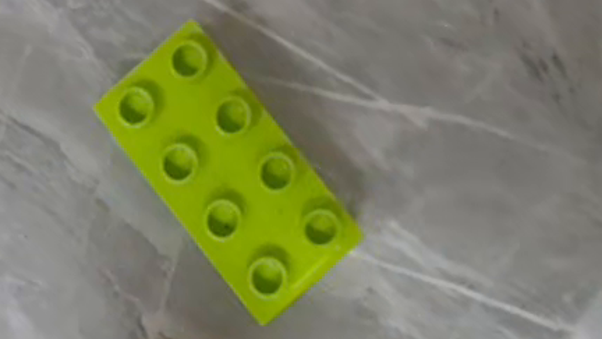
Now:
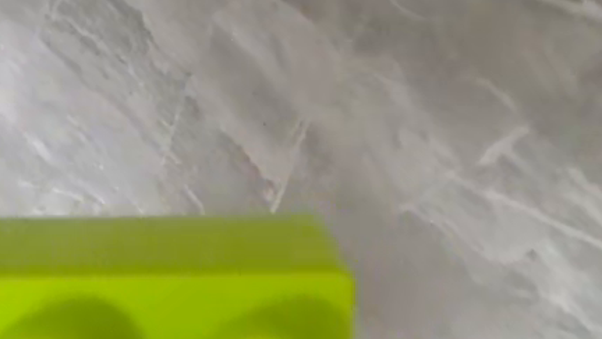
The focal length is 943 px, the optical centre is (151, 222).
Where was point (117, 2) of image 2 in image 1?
[40, 136]
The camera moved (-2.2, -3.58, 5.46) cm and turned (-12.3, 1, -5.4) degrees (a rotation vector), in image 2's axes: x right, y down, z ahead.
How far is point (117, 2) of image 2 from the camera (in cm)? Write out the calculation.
In image 1: (40, 136)
Lens distortion: small, but non-square pixels can throw off triangulation
Estimated depth: about 17.8 cm
